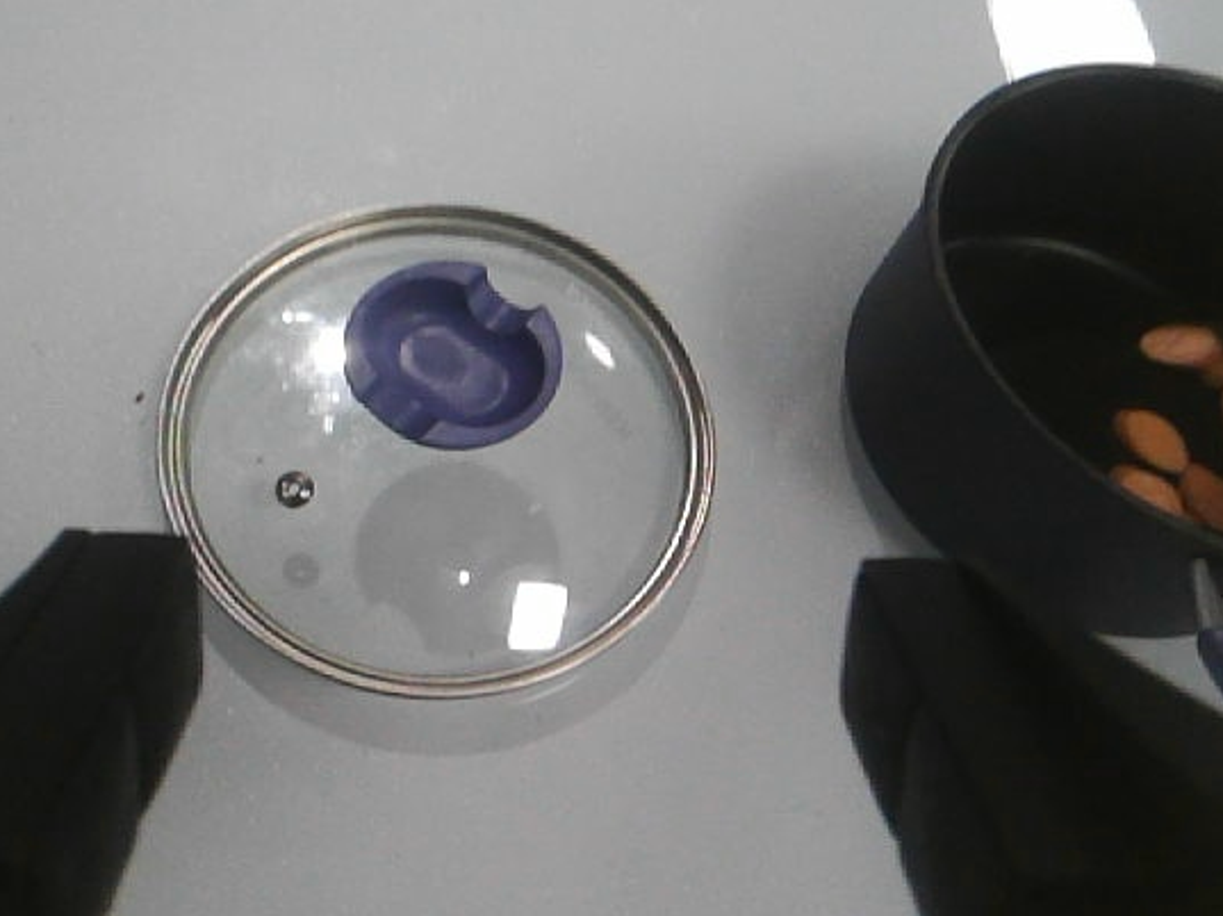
Looking at the lid, how wide is it? Tell me briefly. Around 17.2cm across.
From this vantage point, how far off is the lid? Answer in a sentence. It's 29.7cm away.
